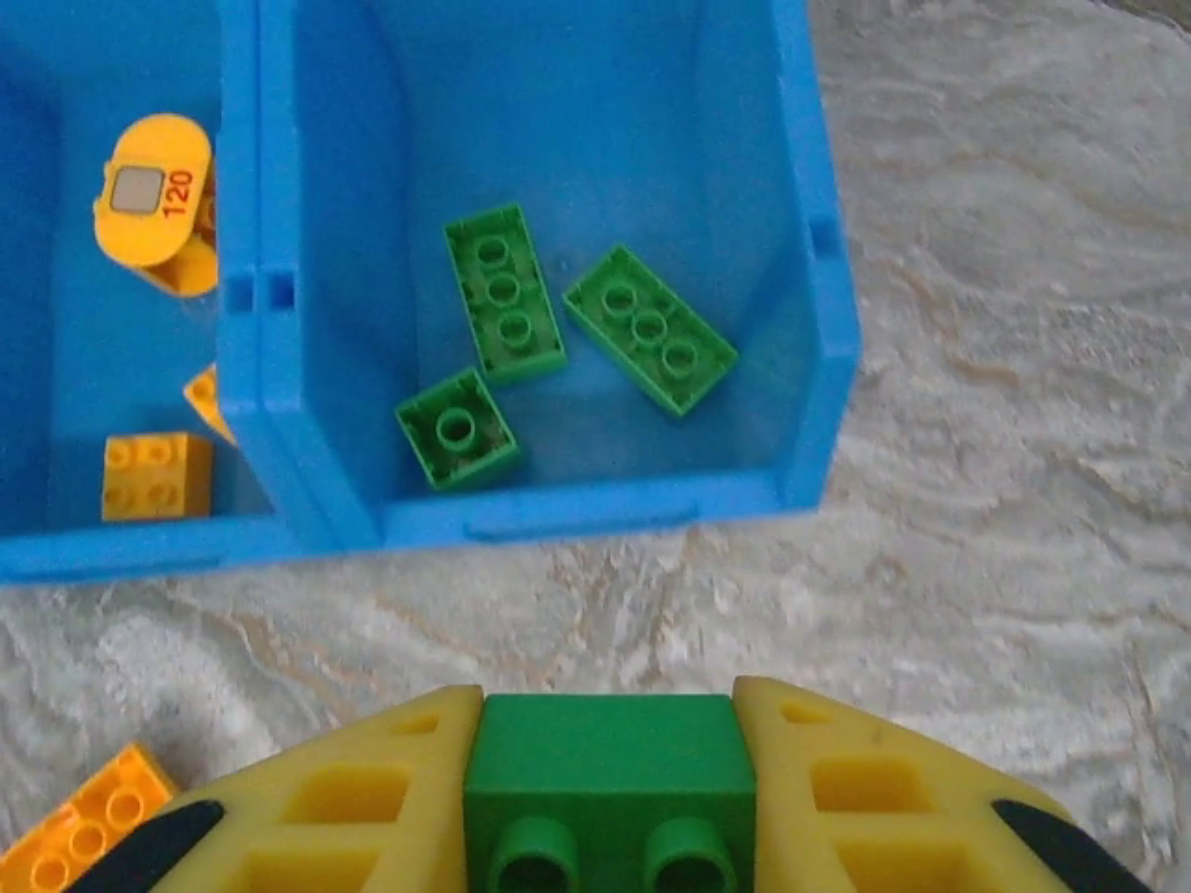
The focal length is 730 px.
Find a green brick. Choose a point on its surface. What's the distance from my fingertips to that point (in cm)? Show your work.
Where the fingertips would meet: at (606, 722), depth ≈ 9.3 cm
Green brick: at (622, 306), depth ≈ 28.5 cm
Forward = object depth - fingertip depth = 28.5 - 9.3 = 19.2 cm
Right of the fingertips ≈ 0.9 cm
Down from the fingertips ≈ -9.1 cm
Total distance = √(forward² + right² + down²) = √(19.2² + 0.9² + (-9.1)²) = 21.3 cm
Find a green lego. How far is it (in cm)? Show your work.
Location: (460, 438)
Opposite edges: (435, 387), (483, 482)
Size in the image = √((483 - 435)² + (482 - 387)²) = 106 px
Physical size ≈ 3.7 cm
Distance = focal length · physical size / size in the image = 730 · 3.7 / 106 = 25.5 cm
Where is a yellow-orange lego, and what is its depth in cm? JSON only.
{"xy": [155, 473], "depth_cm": 27.1}
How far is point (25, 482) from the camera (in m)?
0.28
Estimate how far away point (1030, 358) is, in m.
0.29
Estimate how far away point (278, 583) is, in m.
0.29
